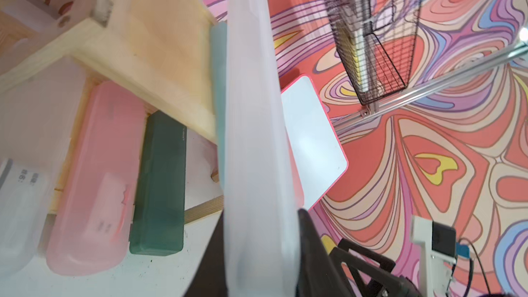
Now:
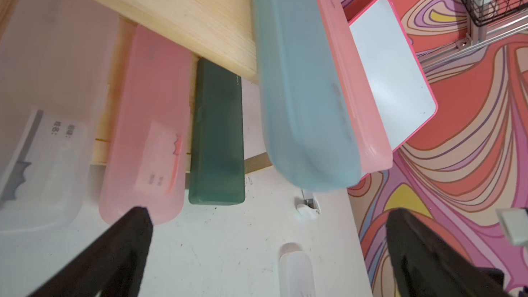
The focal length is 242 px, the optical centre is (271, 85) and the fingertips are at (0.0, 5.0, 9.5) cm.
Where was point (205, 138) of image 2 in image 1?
[151, 189]
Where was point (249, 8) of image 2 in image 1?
[210, 90]
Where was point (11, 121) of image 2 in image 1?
out of view
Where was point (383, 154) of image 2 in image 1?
[301, 204]
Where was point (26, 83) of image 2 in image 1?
[1, 134]
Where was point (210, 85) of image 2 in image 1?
[158, 140]
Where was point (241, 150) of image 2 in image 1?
[182, 201]
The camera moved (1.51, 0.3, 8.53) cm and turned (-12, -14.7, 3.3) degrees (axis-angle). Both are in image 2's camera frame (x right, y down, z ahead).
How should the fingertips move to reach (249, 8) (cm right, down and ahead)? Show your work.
In image 1: (210, 90)
Lens distortion: small, but non-square pixels can throw off triangulation
Estimated depth ~ 15.5 cm
Right of the camera ~ -1.5 cm
Down from the camera ~ -4.6 cm
Offset = (right, down, depth) - fingertips = (-1.5, -4.6, 15.5) - (0.0, 5.0, 9.5) = (-1.5, -9.6, 6.0) cm
Between the fingers? no
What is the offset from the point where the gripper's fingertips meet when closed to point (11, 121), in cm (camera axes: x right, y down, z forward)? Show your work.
In image 1: out of view, so can't triangulate
Estimated depth ~ 17.4 cm
Right of the camera ~ -18.8 cm
Down from the camera ~ 2.4 cm
Offset = (right, down, depth) - fingertips = (-18.8, 2.4, 17.4) - (0.0, 5.0, 9.5) = (-18.8, -2.6, 7.9) cm
Between the fingers? no
